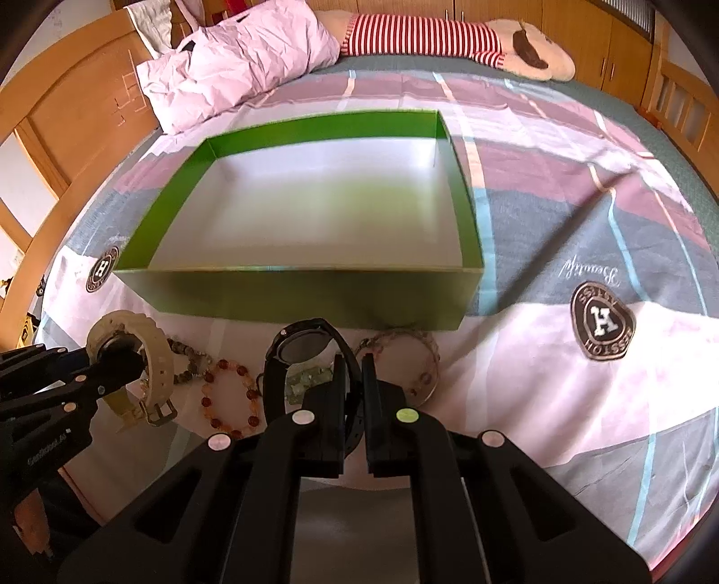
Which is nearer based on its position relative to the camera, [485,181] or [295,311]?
[295,311]

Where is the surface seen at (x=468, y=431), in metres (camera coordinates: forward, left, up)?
(0.152, -0.073, -0.089)

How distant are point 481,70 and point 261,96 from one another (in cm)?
60.4

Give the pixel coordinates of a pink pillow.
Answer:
(237, 59)

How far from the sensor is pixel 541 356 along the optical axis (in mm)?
168

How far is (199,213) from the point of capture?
282 mm

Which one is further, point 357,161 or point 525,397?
point 357,161

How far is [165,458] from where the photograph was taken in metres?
0.156

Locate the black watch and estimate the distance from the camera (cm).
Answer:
[305, 354], 14.8 cm

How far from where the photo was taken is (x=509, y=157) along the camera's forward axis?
0.955 ft

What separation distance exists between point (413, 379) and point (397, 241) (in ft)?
0.389

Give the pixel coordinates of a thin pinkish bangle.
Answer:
(411, 359)

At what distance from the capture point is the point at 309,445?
0.070 m

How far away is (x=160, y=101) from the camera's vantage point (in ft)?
1.399

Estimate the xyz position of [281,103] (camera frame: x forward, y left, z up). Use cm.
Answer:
(46.9, 15.3, 40.0)

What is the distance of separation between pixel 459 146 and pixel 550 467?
1.190 feet

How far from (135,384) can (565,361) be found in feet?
1.223

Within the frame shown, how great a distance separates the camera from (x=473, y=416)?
6.15 inches

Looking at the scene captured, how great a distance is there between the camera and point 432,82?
459 mm

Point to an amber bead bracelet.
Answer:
(229, 397)

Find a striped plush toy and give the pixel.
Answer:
[449, 38]

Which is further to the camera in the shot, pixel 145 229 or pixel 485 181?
pixel 485 181
